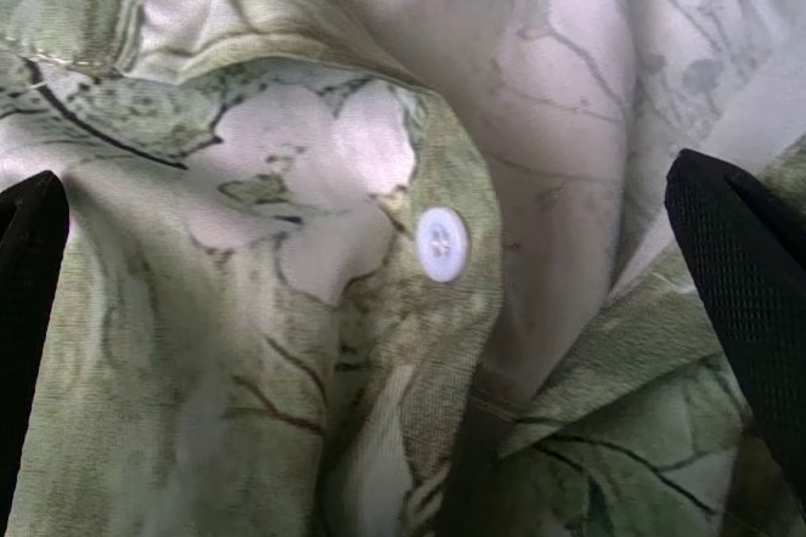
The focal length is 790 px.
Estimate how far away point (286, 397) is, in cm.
13.1
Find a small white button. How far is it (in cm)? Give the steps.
Pixel: (440, 244)
Opposite edges: (442, 207), (442, 282)
Apparent span = 282 - 207 = 75 px
Real span ≈ 1.2 cm
Distance = focal length · real span / apparent span = 790 · 1.2 / 75 = 12.6 cm
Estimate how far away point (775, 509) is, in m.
0.150
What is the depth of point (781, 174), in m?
0.119
